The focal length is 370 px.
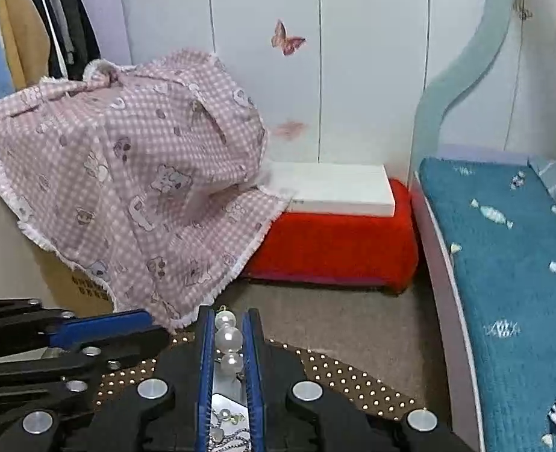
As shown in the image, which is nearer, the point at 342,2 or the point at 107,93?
the point at 107,93

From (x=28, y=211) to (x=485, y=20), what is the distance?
1.63m

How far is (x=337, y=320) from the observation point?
4.296 ft

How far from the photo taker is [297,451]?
0.204 ft

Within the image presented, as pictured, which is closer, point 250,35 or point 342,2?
point 342,2

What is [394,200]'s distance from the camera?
130.8 centimetres

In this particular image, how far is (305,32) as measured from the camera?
1.22 m

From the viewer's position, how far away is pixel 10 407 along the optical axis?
9.4cm

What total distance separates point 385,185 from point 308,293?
50.0 centimetres

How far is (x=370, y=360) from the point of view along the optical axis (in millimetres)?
1161

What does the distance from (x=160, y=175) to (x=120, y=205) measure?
0.489ft

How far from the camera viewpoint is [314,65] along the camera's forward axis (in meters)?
1.28

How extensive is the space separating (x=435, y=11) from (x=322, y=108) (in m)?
0.59

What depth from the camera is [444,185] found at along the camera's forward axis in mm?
1219

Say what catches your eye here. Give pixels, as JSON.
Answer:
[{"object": "pearl strand", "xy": [228, 337]}]

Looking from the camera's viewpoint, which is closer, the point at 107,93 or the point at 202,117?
the point at 107,93

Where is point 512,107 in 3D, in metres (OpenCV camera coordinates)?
(0.957, -0.461, 1.218)

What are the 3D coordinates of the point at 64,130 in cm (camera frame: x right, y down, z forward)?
(-46.4, -21.4, 70.1)
